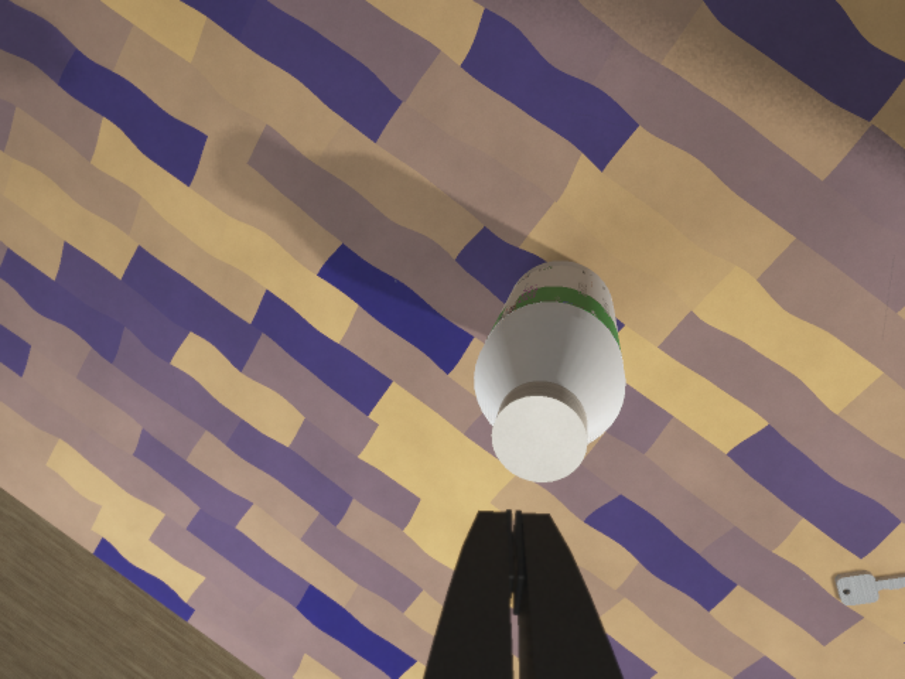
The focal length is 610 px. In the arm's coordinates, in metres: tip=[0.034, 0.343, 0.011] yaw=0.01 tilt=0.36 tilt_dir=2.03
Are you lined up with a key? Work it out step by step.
Key: pixel (864, 586)
Where the gripper would land: (534, 411)
Offset right in the image ≈ 0.185 m
Offset up in the image ≈ -0.155 m
Image right, in the arm's axes = (cos(yaw), sin(yaw)) = (cos(0.01), sin(0.01)) = (1.000, 0.010)
Image up, in the arm's axes = (-sin(yaw), cos(yaw)) = (-0.010, 1.000)
Move = offset right * image right + offset up * image up = 0.185 * (1.000, 0.010) + (-0.155) * (-0.010, 1.000) = (0.187, -0.153) m
Target = tip + move = (0.034, 0.343) + (0.187, -0.153) = (0.221, 0.190) m
Length of the move = sqrt(0.187^2 + (-0.153)^2) = 0.242 m
Lined up (within 0.02 m)? 0.242 >= 0.02, so no
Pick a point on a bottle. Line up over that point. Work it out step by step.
Bottle: pixel (550, 371)
Where the gripper would land: (534, 411)
Offset right in the image ≈ 0.004 m
Offset up in the image ≈ 0.006 m
Image right, in the arm's axes = (cos(yaw), sin(yaw)) = (cos(0.01), sin(0.01)) = (1.000, 0.010)
Image up, in the arm's axes = (-sin(yaw), cos(yaw)) = (-0.010, 1.000)
Move = offset right * image right + offset up * image up = 0.004 * (1.000, 0.010) + 0.006 * (-0.010, 1.000) = (0.004, 0.006) m
Target = tip + move = (0.034, 0.343) + (0.004, 0.006) = (0.038, 0.349) m
Length of the move = sqrt(0.004^2 + 0.006^2) = 0.007 m
Lined up before moving (within 0.02 m)? 0.007 < 0.02, so yes
